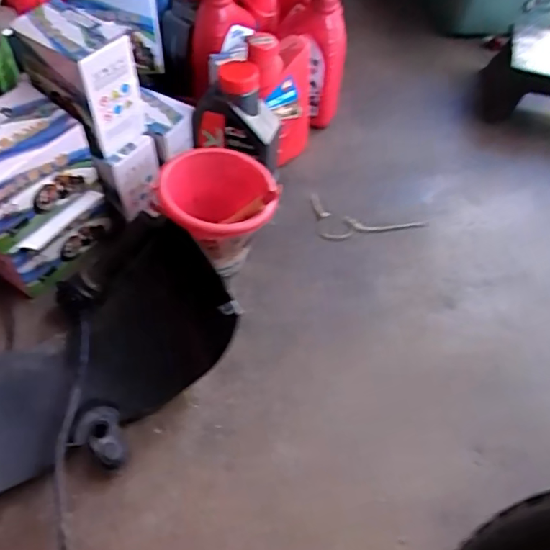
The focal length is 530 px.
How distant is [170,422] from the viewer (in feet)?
2.08

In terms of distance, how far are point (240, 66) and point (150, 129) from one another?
0.490 ft

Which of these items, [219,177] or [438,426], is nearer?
[438,426]

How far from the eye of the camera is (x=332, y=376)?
68.3 cm

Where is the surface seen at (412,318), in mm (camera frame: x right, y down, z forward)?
(192, 61, 740)

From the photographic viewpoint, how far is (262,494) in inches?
23.28

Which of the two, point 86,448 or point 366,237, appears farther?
point 366,237

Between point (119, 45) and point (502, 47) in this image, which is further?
point (502, 47)

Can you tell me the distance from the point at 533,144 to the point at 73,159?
82.8cm

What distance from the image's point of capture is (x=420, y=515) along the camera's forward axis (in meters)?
0.58

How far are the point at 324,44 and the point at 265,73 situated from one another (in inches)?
6.37

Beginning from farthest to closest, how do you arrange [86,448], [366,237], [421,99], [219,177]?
[421,99] > [366,237] > [219,177] > [86,448]

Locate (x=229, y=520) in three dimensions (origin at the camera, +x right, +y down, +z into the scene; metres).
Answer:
(-0.050, 0.268, 0.577)

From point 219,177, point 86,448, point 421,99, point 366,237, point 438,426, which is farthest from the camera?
point 421,99

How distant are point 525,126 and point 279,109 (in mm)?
537

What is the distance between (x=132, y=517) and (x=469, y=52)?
1.11 metres

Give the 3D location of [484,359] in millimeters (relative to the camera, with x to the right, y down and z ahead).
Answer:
(277, 112, 703)

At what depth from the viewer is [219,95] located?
28.26 inches

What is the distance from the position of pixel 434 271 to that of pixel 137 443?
0.47m

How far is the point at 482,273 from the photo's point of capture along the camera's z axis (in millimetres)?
786

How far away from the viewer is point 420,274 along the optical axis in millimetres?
781

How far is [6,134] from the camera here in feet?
1.99

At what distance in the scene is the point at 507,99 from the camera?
1007mm
